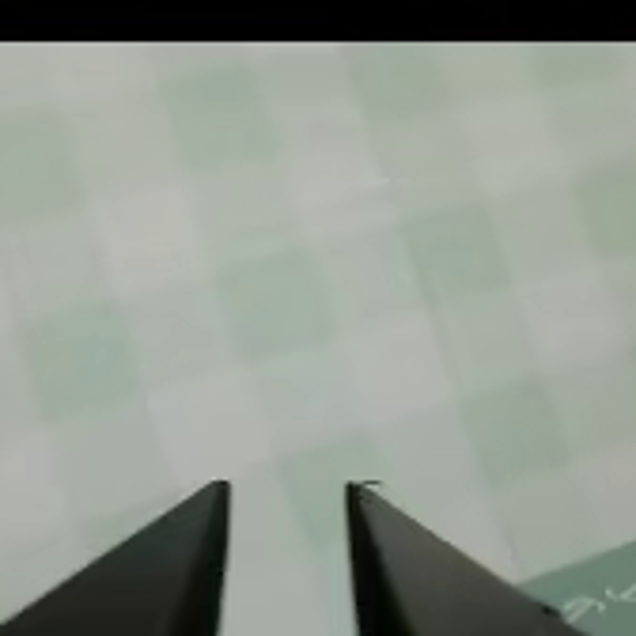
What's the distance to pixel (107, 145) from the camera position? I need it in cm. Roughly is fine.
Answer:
35 cm
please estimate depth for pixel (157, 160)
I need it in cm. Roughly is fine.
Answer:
35 cm
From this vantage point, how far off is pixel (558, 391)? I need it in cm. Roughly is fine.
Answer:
37 cm
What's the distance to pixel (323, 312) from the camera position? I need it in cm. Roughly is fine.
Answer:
36 cm
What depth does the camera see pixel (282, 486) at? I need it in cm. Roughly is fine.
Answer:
34 cm
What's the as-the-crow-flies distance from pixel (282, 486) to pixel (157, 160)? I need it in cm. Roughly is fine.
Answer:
13 cm
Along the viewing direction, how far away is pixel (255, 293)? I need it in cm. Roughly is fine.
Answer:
35 cm
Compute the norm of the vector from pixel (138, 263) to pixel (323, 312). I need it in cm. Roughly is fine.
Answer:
7 cm
